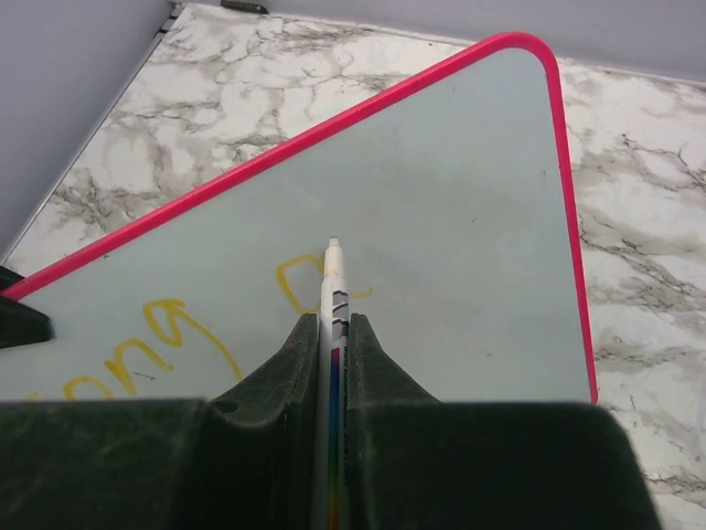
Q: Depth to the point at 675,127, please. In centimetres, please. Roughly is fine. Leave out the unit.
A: 44
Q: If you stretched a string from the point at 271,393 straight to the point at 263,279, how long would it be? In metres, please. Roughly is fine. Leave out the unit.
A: 0.13
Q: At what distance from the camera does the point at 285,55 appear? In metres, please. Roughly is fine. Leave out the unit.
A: 0.58
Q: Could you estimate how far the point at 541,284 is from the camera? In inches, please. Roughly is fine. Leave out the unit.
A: 10
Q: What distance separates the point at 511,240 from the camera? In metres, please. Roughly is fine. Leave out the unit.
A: 0.23
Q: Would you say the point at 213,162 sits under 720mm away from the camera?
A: Yes.
